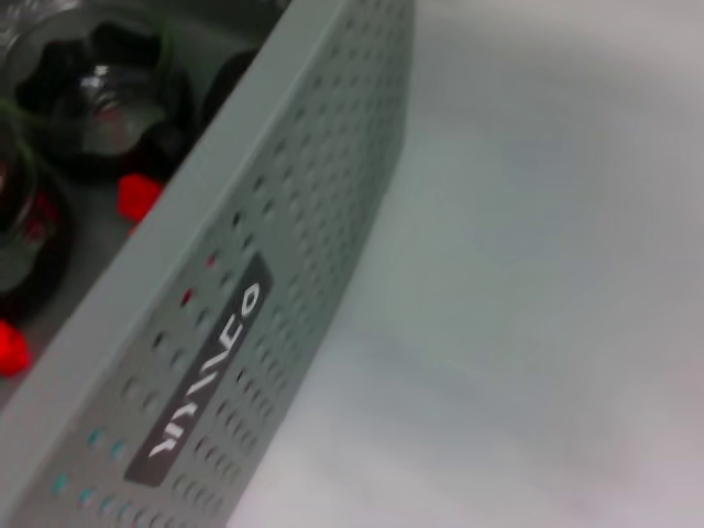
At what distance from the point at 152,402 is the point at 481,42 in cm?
25.3

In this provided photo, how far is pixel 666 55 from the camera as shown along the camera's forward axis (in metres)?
0.31

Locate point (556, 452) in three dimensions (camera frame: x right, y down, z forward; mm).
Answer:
(74, 65, 237)

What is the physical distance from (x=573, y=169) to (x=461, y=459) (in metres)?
0.13

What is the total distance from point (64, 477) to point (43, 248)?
16.3 cm

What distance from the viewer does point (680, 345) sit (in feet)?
0.82

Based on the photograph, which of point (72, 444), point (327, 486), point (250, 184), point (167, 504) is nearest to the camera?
point (72, 444)

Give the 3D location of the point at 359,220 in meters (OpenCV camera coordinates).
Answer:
(0.005, -0.017, 0.243)

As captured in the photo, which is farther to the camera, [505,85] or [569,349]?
[505,85]

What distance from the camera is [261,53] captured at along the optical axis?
0.427 ft

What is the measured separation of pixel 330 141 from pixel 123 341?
91 millimetres

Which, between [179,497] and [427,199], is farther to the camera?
[427,199]

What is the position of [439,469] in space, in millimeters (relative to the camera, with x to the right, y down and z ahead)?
(33, 71, 236)

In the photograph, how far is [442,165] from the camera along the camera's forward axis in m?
0.29

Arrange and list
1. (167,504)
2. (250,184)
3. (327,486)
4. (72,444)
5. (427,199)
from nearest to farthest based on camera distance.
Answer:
(72,444) < (250,184) < (167,504) < (327,486) < (427,199)

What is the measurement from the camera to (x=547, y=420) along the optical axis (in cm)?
24.2

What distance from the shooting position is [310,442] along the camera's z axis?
0.795 feet

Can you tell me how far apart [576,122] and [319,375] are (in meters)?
0.16

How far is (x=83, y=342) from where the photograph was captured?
0.346 feet

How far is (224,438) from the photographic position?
18.5 cm

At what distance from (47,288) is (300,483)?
0.13 meters

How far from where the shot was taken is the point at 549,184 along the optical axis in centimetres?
28.5
